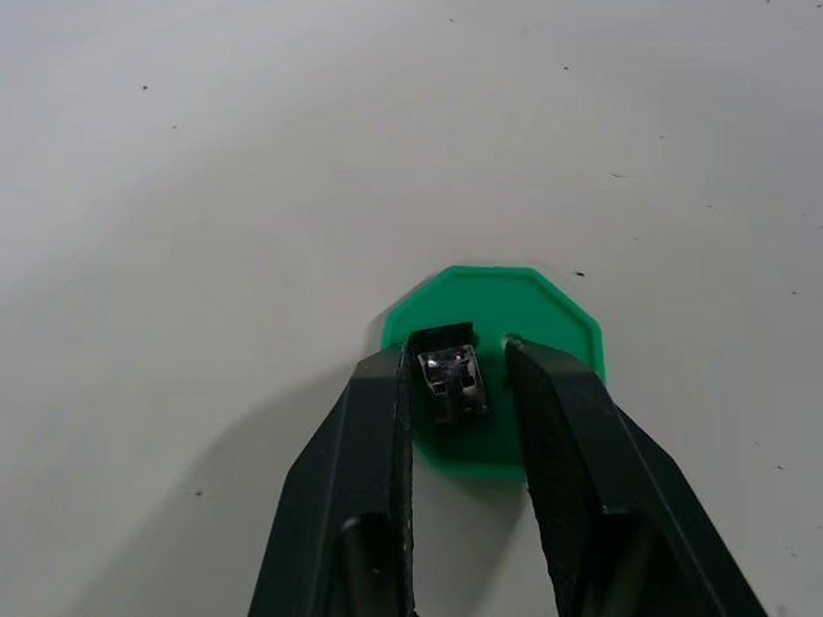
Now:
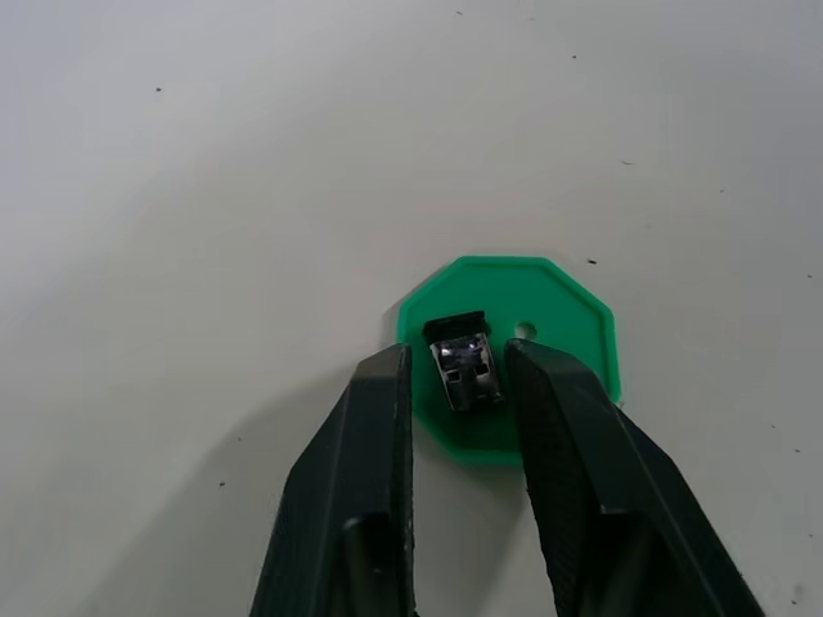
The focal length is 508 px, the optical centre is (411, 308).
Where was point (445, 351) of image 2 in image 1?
[432, 362]
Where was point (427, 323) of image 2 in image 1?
[414, 333]
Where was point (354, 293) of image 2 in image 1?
[341, 302]
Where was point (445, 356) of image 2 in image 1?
[431, 368]
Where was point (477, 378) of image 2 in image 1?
[464, 391]
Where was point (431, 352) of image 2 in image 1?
[419, 362]
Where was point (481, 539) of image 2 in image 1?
[469, 553]
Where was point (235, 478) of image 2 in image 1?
[218, 490]
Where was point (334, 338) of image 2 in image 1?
[321, 347]
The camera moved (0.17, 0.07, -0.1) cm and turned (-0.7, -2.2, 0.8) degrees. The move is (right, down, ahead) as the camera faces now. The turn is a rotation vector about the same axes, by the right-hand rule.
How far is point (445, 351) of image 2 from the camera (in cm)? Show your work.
Same point in image 1: (432, 362)
Lens distortion: small
With the camera's turn undone = (432, 362) rotated by (0.7, 2.2, -0.8) degrees = (452, 355)
Parallax in x = 452 − 445 = 7 px, too small to triangulate
Estimated depth ≈ 10.7 cm
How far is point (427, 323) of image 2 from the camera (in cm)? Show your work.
Same point in image 1: (414, 333)
Lens distortion: small
With the camera's turn undone = (414, 333) rotated by (0.7, 2.2, -0.8) degrees = (434, 327)
Parallax in x = 434 − 427 = 7 px, too small to triangulate
Estimated depth ≈ 11.2 cm
